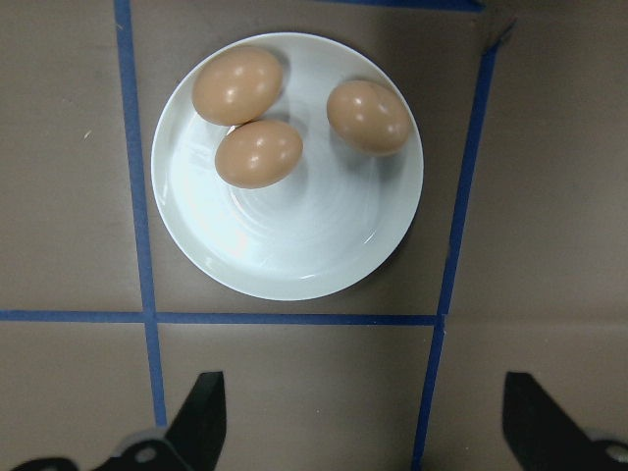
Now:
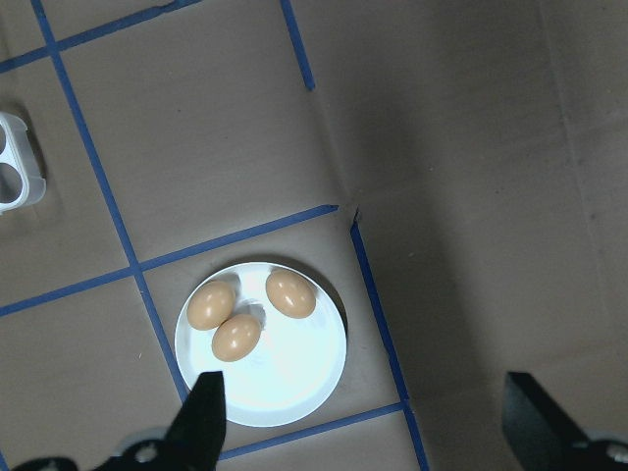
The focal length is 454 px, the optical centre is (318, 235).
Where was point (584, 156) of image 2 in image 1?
out of view
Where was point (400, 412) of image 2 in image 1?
[430, 328]
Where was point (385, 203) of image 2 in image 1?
[550, 30]
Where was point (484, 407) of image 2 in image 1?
[528, 349]
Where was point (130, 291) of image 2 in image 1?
[98, 19]
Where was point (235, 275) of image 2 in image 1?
[286, 59]
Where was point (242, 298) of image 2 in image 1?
[284, 102]
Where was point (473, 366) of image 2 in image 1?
[542, 298]
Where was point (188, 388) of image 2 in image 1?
[156, 208]
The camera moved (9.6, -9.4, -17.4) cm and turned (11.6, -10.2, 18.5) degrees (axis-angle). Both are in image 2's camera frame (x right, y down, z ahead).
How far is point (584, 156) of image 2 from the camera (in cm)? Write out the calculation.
Same point in image 1: out of view, so can't triangulate
Estimated depth ≈ 46.1 cm
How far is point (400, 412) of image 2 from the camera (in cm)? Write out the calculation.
Same point in image 1: (430, 328)
Lens distortion: small
Without the rotation = (430, 328) rotated by (-11.6, 10.2, -18.5) degrees = (573, 377)
Parallax in x = 573 − 400 = 173 px
Pixels from centre = 573 − 318 = 255 px
Depth = (focal length × move right − pixels from centre × move ahead) ÷ parallax = (454 × 9.6 − 255 × (-17.4)) ÷ 173 = (4358.4 − (-4437)) ÷ 173 = 8795.4 ÷ 173 = 50.8 cm
